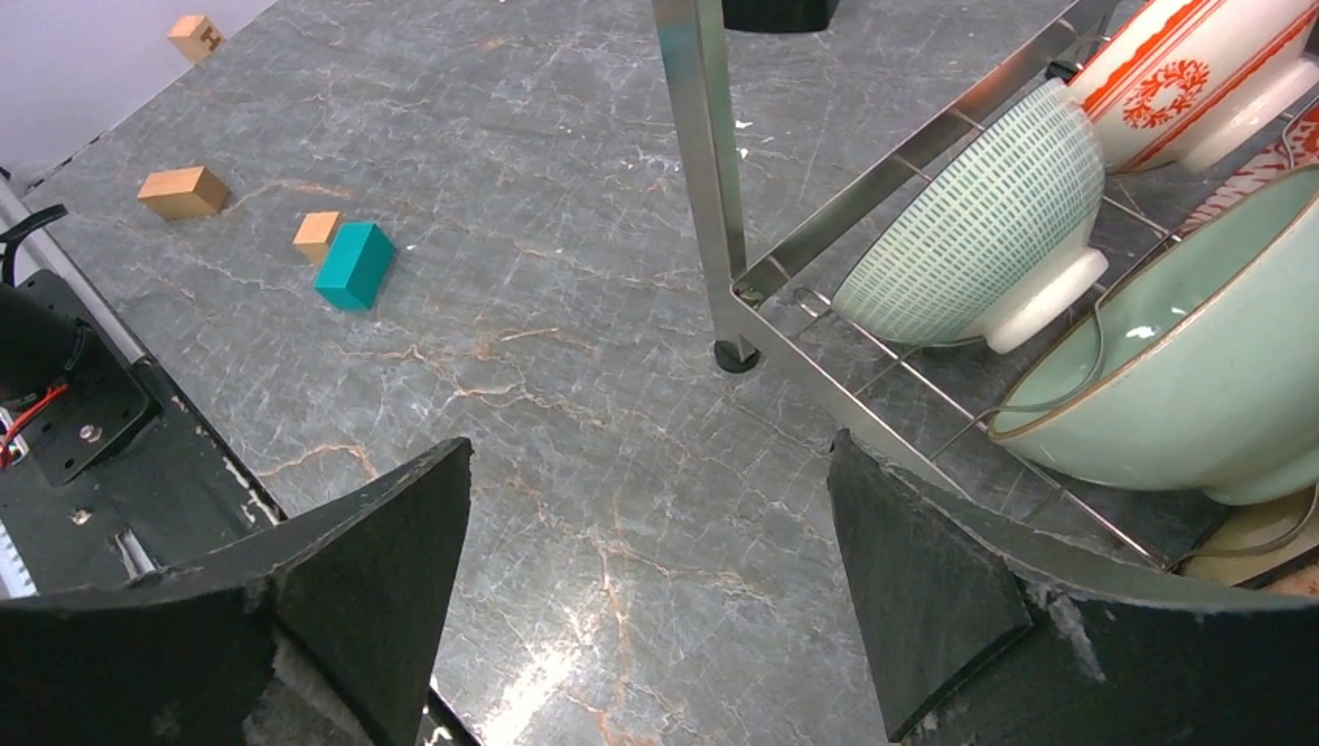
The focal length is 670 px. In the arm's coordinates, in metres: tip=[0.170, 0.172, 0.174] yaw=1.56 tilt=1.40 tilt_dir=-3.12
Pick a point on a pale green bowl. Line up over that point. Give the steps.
Pale green bowl: pixel (982, 263)
Going straight down, the gripper lands at: (733, 596)
Error right in the image ≈ 0.097 m
Error up in the image ≈ 0.078 m
Image right, in the arm's axes = (cos(yaw), sin(yaw)) = (cos(1.56), sin(1.56)) = (0.011, 1.000)
Image up, in the arm's axes = (-sin(yaw), cos(yaw)) = (-1.000, 0.011)
Move = error right * image right + error up * image up = 0.097 * (0.011, 1.000) + 0.078 * (-1.000, 0.011) = (-0.077, 0.098) m
Goal = tip + move = (0.170, 0.172) + (-0.077, 0.098) = (0.093, 0.270) m
Length of the move = sqrt((-0.077)^2 + 0.098^2) = 0.125 m
Lined up before moving (within 0.02 m)? 0.125 >= 0.02, so no
